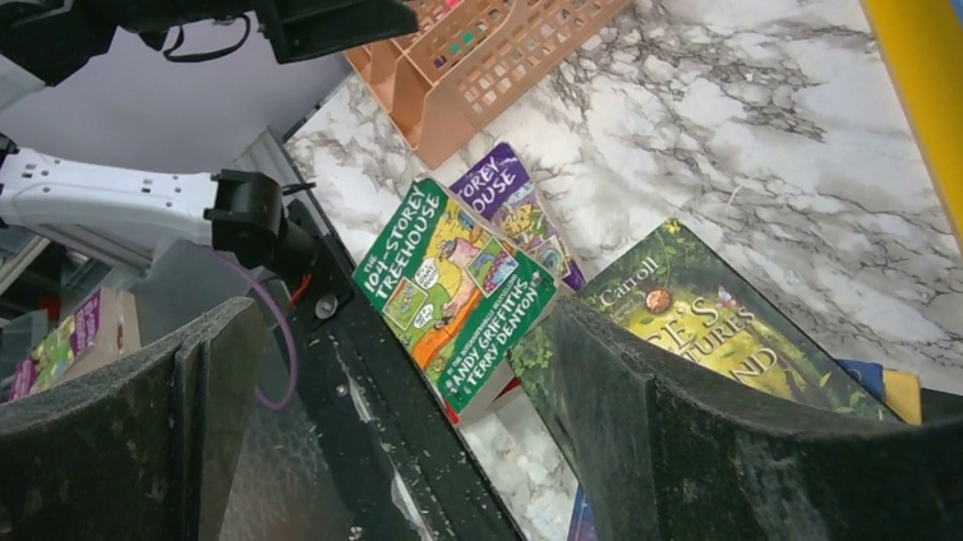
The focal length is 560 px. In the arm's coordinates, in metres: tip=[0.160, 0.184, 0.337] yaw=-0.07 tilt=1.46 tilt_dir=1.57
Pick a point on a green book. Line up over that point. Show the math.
Green book: at (460, 292)
Where the gripper would land: (655, 479)
Gap right in the picture ≈ -0.113 m
Gap up in the picture ≈ 0.146 m
Picture right, in the arm's axes = (cos(yaw), sin(yaw)) = (cos(-0.07), sin(-0.07)) = (0.998, -0.070)
Picture up, in the arm's axes = (-sin(yaw), cos(yaw)) = (0.070, 0.998)
Move = gap right · picture right + gap up · picture up = -0.113 · (0.998, -0.070) + 0.146 · (0.070, 0.998) = (-0.103, 0.154) m
Target = tip + move = (0.160, 0.184) + (-0.103, 0.154) = (0.057, 0.338) m
Length of the move = √((-0.103)² + 0.154²) = 0.185 m
Lined up before the move (within 0.02 m)? 0.185 ≥ 0.02, so no
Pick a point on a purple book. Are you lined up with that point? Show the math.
Purple book: at (494, 189)
Where the gripper would land: (655, 479)
Gap right in the picture ≈ -0.080 m
Gap up in the picture ≈ 0.254 m
Picture right, in the arm's axes = (cos(yaw), sin(yaw)) = (cos(-0.07), sin(-0.07)) = (0.998, -0.070)
Picture up, in the arm's axes = (-sin(yaw), cos(yaw)) = (0.070, 0.998)
Move = gap right · picture right + gap up · picture up = -0.080 · (0.998, -0.070) + 0.254 · (0.070, 0.998) = (-0.062, 0.259) m
Target = tip + move = (0.160, 0.184) + (-0.062, 0.259) = (0.098, 0.443) m
Length of the move = √((-0.062)² + 0.259²) = 0.266 m
Lined up (within 0.02 m)? 0.266 ≥ 0.02, so no
